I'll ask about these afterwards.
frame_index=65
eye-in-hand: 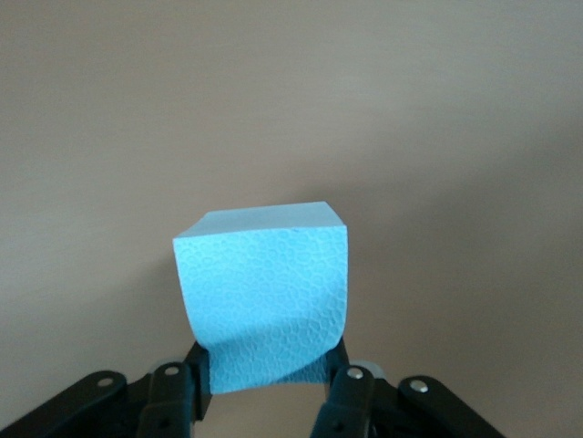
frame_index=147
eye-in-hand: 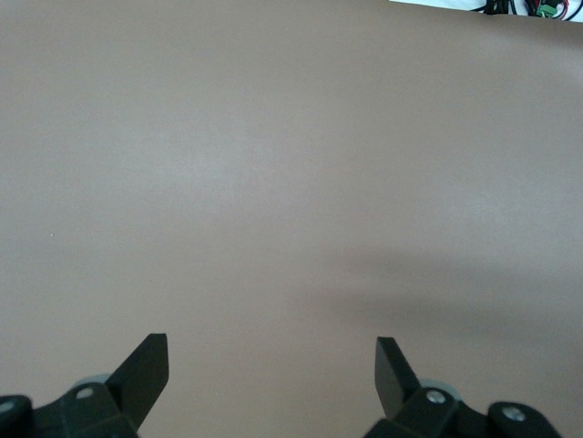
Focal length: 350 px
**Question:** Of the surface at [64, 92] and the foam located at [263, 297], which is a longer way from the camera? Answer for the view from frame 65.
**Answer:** The surface at [64, 92].

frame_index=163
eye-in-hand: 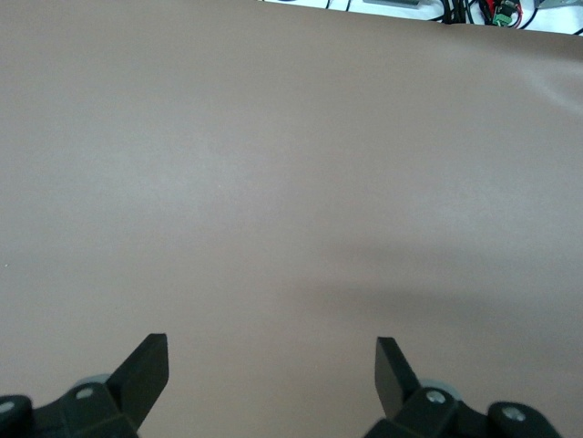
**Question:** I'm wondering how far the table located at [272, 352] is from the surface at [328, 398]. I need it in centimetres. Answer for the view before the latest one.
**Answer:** About 12.6cm.

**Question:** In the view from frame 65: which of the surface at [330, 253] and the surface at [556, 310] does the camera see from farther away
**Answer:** The surface at [556, 310].

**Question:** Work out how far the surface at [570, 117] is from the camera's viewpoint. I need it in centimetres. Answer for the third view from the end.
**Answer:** About 29.1cm.

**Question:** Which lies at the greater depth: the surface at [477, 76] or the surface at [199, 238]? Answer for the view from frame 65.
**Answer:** The surface at [477, 76].

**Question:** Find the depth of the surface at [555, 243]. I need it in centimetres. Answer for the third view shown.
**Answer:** About 60.8cm.

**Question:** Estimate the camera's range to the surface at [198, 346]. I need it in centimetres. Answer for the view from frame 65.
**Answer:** About 13.6cm.

